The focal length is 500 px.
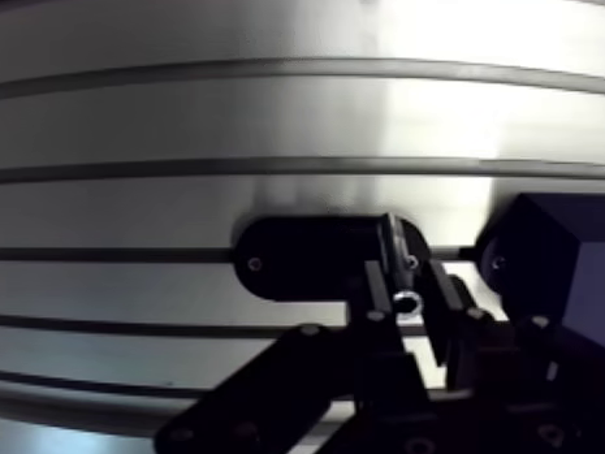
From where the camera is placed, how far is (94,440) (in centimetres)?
31.1

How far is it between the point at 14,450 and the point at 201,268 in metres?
0.239

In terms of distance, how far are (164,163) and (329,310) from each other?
0.407 ft

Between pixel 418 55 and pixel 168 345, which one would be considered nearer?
pixel 418 55

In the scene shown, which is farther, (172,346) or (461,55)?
(172,346)

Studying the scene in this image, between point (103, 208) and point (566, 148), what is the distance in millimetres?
259

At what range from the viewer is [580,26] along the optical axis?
221mm

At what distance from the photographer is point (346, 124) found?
24.5cm

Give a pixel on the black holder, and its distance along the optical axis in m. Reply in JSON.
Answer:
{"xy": [299, 259], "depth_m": 0.255}

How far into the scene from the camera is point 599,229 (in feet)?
0.669

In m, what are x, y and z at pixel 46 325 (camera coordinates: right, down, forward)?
(-0.170, 0.065, 0.296)

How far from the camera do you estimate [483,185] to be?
25.6cm

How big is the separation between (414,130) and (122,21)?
0.159 m

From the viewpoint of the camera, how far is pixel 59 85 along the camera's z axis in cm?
24.4

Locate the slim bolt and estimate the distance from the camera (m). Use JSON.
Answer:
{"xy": [393, 247], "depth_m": 0.185}

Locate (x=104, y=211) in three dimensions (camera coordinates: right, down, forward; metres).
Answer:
(-0.110, -0.009, 0.264)

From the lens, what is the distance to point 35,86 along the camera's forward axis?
0.244m

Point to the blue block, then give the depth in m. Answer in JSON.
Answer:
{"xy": [592, 289], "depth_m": 0.199}

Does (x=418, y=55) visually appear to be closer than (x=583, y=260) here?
No

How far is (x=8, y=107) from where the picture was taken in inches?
9.51
